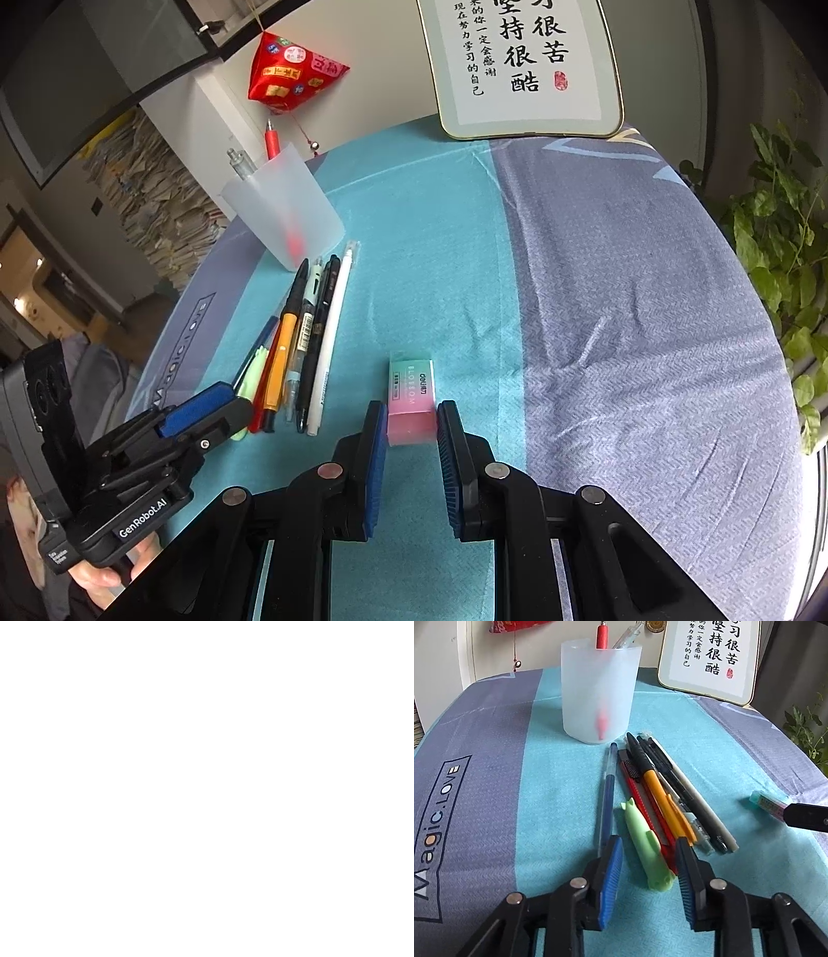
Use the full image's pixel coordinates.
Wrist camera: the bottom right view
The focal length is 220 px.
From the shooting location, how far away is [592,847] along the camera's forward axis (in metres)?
0.134

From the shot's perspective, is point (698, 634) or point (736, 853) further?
point (698, 634)

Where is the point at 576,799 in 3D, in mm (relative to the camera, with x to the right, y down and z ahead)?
(-33, 8, 162)

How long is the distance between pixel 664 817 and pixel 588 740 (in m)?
0.114

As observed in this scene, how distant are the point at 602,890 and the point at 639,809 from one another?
0.084 metres

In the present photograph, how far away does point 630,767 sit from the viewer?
0.180 metres

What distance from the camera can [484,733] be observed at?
8.54 inches

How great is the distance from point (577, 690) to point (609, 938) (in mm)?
188

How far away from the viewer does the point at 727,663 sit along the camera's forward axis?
322mm

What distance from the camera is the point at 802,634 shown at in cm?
42.7

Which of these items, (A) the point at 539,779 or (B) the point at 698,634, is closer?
(A) the point at 539,779

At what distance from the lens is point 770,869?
125 mm

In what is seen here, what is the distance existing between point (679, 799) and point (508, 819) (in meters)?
0.128

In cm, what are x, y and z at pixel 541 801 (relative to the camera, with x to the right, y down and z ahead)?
(-6.1, 0.9, 15.8)

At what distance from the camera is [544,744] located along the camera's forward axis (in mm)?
208

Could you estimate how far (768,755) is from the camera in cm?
23.7

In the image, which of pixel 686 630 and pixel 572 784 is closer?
pixel 572 784

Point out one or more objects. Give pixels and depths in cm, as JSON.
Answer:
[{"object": "frosted cup", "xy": [599, 690], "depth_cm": 17.4}, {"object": "tablecloth", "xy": [485, 784], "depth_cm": 16.3}, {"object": "framed calligraphy board", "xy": [712, 647], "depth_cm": 31.3}, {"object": "red pen", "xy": [602, 634], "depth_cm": 18.5}, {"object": "green pen", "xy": [645, 842], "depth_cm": 12.8}, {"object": "pens", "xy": [661, 791], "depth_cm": 15.5}]
